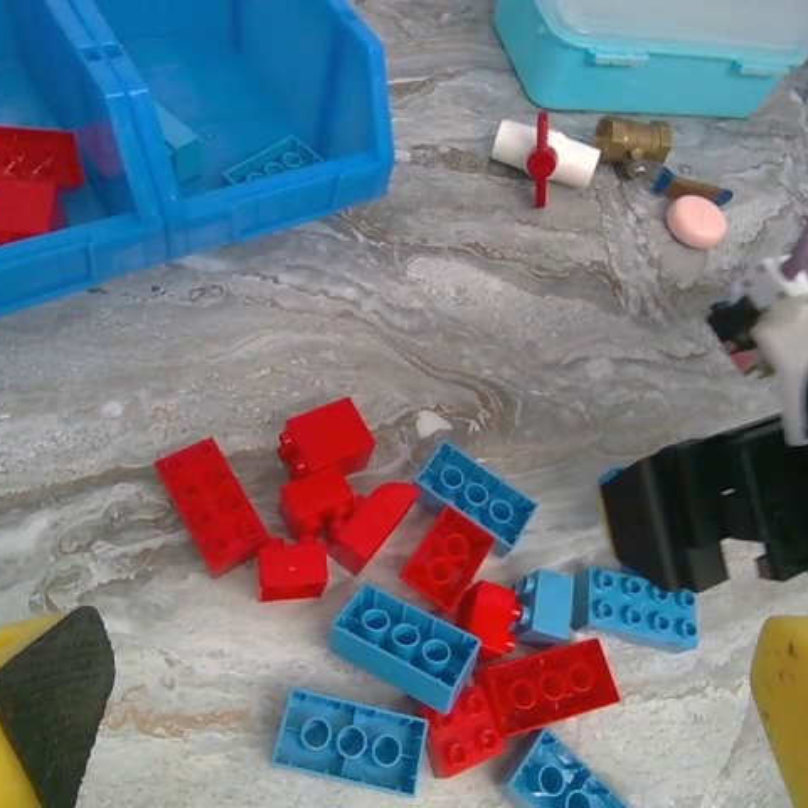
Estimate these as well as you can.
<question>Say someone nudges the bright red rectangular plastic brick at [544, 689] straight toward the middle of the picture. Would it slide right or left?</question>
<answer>Left</answer>
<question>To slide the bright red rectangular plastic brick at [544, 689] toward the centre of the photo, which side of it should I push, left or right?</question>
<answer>Right</answer>
